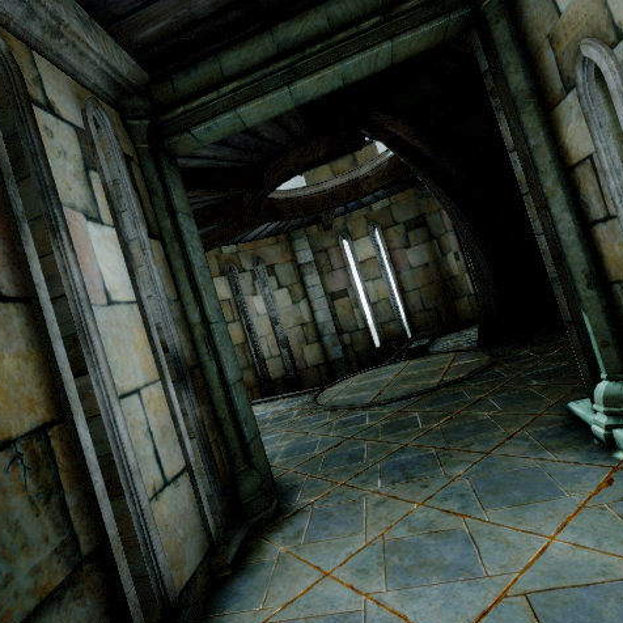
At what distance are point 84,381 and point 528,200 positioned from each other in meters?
3.65

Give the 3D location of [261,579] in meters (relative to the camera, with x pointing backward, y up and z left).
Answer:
(-2.82, -1.82, 0.35)

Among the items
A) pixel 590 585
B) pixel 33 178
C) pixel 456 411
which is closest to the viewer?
pixel 590 585

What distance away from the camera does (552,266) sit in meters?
3.68

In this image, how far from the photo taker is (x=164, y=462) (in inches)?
105

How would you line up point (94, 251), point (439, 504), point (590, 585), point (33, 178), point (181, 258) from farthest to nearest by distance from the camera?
point (181, 258) → point (439, 504) → point (94, 251) → point (33, 178) → point (590, 585)

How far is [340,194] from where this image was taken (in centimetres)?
975

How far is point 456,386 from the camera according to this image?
6.31m

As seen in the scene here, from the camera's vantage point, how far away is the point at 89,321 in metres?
2.30

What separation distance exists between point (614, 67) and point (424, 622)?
3.10 m

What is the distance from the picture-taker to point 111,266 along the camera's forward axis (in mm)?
2758

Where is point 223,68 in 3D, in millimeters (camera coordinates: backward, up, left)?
(-3738, 2194, 814)

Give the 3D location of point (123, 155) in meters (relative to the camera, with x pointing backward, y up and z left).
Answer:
(-3.42, 1.33, 1.60)

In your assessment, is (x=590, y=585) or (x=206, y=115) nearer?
(x=590, y=585)

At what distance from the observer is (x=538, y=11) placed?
304cm

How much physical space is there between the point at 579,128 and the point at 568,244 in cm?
83

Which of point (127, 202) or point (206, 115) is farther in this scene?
point (206, 115)

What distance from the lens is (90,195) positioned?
2763 millimetres

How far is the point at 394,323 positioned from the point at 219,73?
9577 mm

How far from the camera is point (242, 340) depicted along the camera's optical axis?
11216mm

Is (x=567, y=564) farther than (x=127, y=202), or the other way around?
(x=127, y=202)

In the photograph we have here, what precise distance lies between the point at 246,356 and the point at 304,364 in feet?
6.06

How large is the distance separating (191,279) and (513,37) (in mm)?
3258
